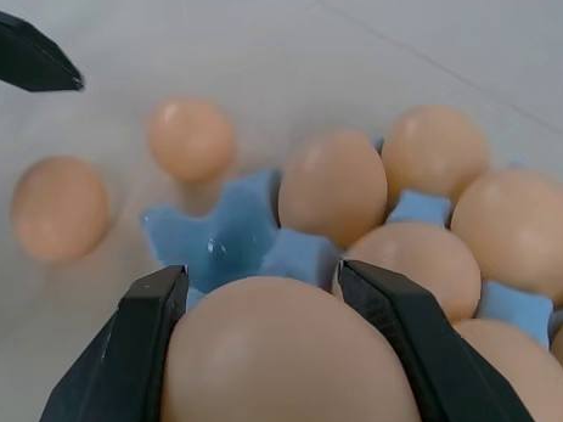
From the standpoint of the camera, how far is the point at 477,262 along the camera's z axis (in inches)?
6.03

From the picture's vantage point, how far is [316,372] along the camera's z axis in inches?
2.53

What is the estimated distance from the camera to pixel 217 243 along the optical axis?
7.28 inches

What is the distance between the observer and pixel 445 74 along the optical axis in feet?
0.988

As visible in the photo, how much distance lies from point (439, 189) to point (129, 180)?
0.148 metres

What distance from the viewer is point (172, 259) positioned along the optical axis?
0.173 m

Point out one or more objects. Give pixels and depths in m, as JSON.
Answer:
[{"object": "egg", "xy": [291, 417], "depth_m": 0.060}]

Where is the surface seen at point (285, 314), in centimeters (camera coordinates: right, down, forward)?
(0.0, 1.6, 7.1)

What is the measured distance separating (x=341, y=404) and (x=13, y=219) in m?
0.170

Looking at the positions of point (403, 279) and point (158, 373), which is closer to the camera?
point (158, 373)

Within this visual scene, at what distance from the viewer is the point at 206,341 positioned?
2.74 inches

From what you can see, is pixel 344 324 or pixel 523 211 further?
pixel 523 211

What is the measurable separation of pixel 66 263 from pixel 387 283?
168 mm

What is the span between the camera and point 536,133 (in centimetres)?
25.7

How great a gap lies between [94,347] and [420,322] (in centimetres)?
4.8

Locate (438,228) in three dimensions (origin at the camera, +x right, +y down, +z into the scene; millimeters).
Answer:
(47, 5, 149)

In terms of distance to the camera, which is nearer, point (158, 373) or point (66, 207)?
point (158, 373)

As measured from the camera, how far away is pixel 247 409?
2.40 inches
